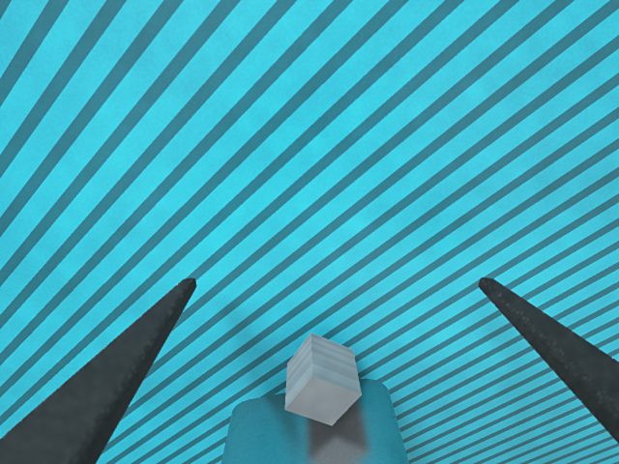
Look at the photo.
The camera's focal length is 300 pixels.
Work out how far the cube located at (321, 380) is from the camera's viewpoint. I need it in inches. Roughly is fine.
4 inches
Distance from camera: which is greater, the point at (171, 209) or the point at (597, 299)?
The point at (597, 299)
At what distance from the camera does the point at (312, 260) appear? I need it in inches. Roughly is fine.
4 inches
